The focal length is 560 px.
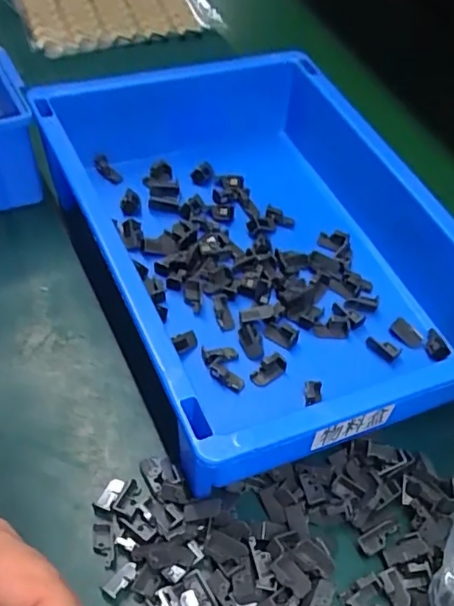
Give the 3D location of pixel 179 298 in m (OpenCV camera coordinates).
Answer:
(-0.030, 0.004, 0.380)

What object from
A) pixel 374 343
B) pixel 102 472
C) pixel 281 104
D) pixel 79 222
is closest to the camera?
pixel 102 472

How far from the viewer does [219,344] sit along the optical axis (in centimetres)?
35.4

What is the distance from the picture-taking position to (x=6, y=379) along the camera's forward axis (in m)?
0.350

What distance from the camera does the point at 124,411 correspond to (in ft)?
1.106

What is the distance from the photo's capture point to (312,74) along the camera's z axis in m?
0.469

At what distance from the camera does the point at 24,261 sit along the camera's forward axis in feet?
1.387

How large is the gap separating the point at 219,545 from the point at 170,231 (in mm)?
233

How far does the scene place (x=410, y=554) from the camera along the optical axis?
0.267 m

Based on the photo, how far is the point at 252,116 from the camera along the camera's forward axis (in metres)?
0.499

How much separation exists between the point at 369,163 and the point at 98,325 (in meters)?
0.218

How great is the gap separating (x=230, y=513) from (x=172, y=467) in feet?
0.144

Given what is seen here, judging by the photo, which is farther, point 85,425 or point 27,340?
point 27,340

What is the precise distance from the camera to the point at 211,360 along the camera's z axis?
339 mm

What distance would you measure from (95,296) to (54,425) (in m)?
0.108

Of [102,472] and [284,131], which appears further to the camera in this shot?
[284,131]

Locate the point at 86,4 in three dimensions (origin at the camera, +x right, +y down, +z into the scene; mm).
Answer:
(-133, -268, 661)

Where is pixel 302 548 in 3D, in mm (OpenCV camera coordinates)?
(39, 126, 263)

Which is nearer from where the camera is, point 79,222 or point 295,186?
point 79,222

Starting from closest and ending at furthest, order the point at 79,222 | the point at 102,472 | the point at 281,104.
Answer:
the point at 102,472 < the point at 79,222 < the point at 281,104

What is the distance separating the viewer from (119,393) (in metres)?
0.347

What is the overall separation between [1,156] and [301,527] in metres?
0.318

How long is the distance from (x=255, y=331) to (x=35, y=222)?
0.192 metres
